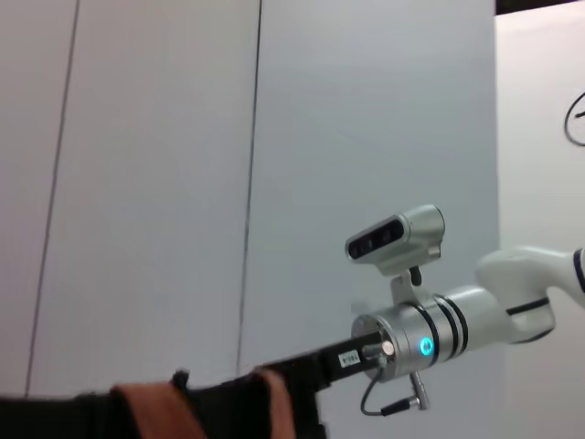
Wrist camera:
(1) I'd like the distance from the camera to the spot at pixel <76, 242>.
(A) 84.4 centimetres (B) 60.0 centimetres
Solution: B
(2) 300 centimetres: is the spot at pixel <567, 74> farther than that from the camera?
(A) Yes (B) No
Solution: B
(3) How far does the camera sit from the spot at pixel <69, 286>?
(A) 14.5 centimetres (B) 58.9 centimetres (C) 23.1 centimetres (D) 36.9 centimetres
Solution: B
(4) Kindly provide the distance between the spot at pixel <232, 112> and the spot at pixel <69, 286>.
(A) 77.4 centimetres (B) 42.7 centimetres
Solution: B
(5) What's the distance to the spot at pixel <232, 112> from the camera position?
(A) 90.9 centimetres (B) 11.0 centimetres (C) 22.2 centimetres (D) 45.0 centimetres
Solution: A
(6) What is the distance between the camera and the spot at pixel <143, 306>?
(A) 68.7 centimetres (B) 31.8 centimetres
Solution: A
